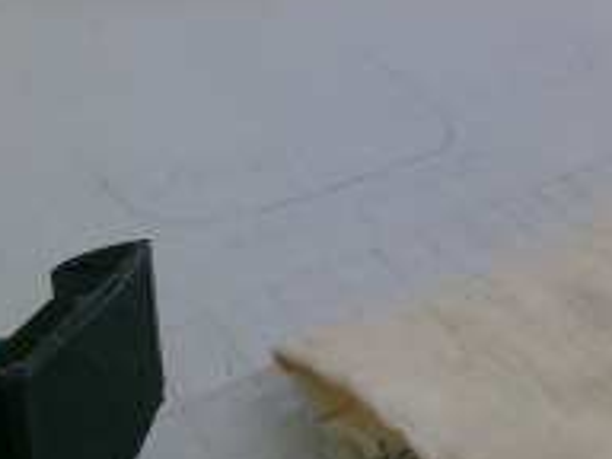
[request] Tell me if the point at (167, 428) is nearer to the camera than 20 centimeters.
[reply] yes
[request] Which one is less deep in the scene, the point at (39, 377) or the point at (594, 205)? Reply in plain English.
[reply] Weighing the point at (39, 377) against the point at (594, 205) for camera distance, the nearer is the point at (39, 377).
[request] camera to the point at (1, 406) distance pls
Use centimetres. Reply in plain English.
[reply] The depth of the point at (1, 406) is 6.4 centimeters.
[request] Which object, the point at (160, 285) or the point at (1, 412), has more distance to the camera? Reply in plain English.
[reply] Checking the point at (160, 285) against the point at (1, 412), the farther from the camera turns out to be the point at (160, 285).
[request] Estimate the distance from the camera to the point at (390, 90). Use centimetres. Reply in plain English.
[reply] The range from the camera to the point at (390, 90) is 30.7 centimeters.
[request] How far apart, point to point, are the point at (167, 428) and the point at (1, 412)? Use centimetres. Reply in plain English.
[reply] The direct distance between the point at (167, 428) and the point at (1, 412) works out to 10.5 centimeters.
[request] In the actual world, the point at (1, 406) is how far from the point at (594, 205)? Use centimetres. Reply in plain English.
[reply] The actual distance between the point at (1, 406) and the point at (594, 205) is close to 24.3 centimeters.
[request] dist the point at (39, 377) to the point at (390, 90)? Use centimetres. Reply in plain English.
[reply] The Euclidean distance from the point at (39, 377) to the point at (390, 90) measures 25.9 centimeters.
